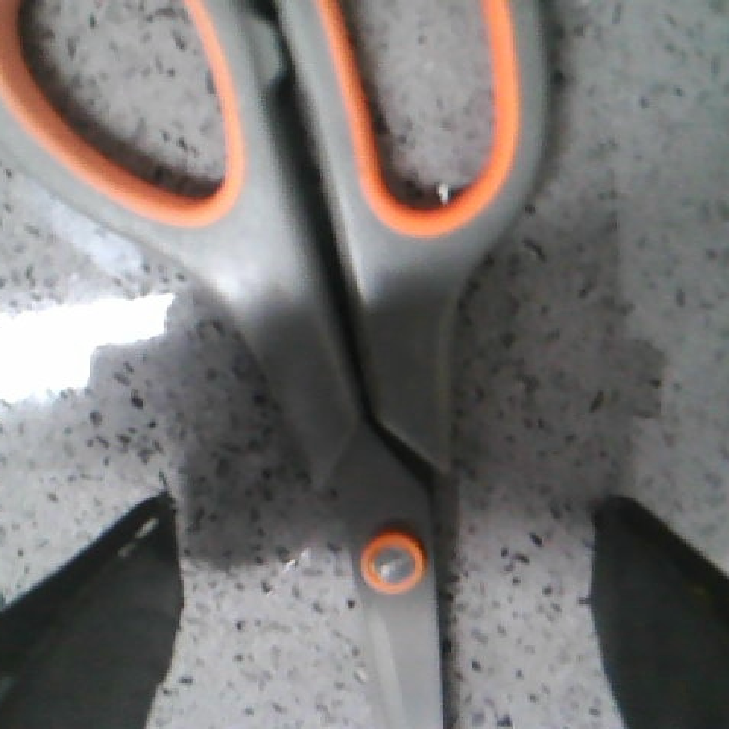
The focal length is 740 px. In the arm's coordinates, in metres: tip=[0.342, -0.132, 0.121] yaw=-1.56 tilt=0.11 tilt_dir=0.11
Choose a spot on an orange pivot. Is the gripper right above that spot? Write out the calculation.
Orange pivot: at (394, 561)
Where the gripper would land: (400, 535)
Offset right in the picture ≈ -0.001 m
Offset up in the picture ≈ -0.005 m
Picture right, in the arm's axes = (cos(yaw), sin(yaw)) = (cos(-1.56), sin(-1.56)) = (0.011, -1.000)
Picture up, in the arm's axes = (-sin(yaw), cos(yaw)) = (1.000, 0.011)
Move = offset right × picture right + offset up × picture up = -0.001 × (0.011, -1.000) + (-0.005) × (1.000, 0.011) = (-0.005, 0.001) m
Goal = tip + move = (0.342, -0.132) + (-0.005, 0.001) = (0.337, -0.131) m
Distance to move = √((-0.005)² + 0.001²) = 0.005 m
Lined up (within 0.02 m)? 0.005 < 0.02, so yes
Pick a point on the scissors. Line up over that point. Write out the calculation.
Scissors: at (347, 304)
Where the gripper would land: (400, 535)
Offset right in the picture ≈ -0.007 m
Offset up in the picture ≈ 0.038 m
Picture right, in the arm's axes = (cos(yaw), sin(yaw)) = (cos(-1.56), sin(-1.56)) = (0.011, -1.000)
Picture up, in the arm's axes = (-sin(yaw), cos(yaw)) = (1.000, 0.011)
Move = offset right × picture right + offset up × picture up = -0.007 × (0.011, -1.000) + 0.038 × (1.000, 0.011) = (0.038, 0.007) m
Goal = tip + move = (0.342, -0.132) + (0.038, 0.007) = (0.380, -0.125) m
Distance to move = √(0.038² + 0.007²) = 0.039 m
Lined up before the move (within 0.02 m)? 0.039 ≥ 0.02, so no
